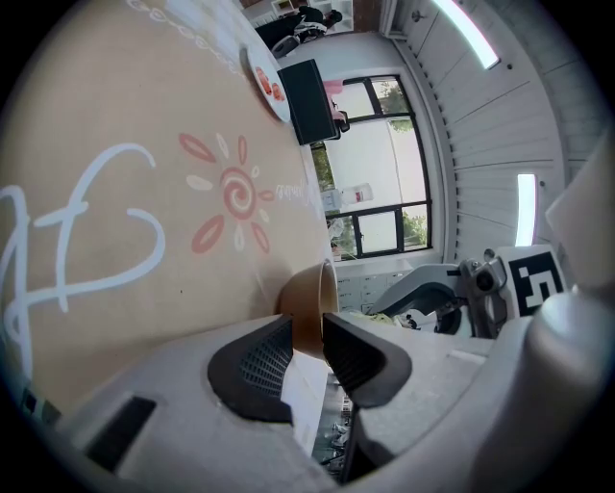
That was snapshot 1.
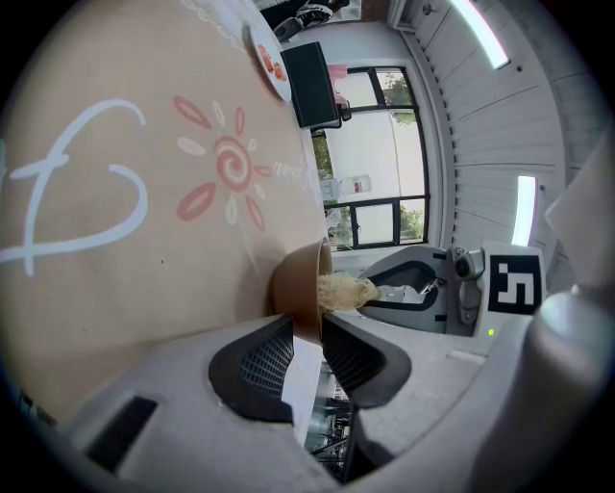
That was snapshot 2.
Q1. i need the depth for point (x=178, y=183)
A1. It's 5.5 cm away.

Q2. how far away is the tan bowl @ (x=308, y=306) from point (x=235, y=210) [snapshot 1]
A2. 9.9 cm

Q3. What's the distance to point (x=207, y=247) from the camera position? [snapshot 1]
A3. Point (x=207, y=247) sits about 7.8 cm away.

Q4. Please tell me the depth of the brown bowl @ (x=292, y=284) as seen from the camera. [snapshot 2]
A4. I'd estimate 11.9 cm.

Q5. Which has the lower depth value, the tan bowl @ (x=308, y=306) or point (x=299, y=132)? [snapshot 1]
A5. The tan bowl @ (x=308, y=306) is closer to the camera.

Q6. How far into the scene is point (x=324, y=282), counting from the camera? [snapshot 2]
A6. It's 16.2 cm away.

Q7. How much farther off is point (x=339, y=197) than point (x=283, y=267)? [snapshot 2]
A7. Estimated 201.3 cm.

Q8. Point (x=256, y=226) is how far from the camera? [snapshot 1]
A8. 12.9 cm, roughly.

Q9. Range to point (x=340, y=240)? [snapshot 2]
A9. Maybe 303.0 cm.

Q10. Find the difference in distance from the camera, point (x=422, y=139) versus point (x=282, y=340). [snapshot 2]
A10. Just about 188.7 cm.

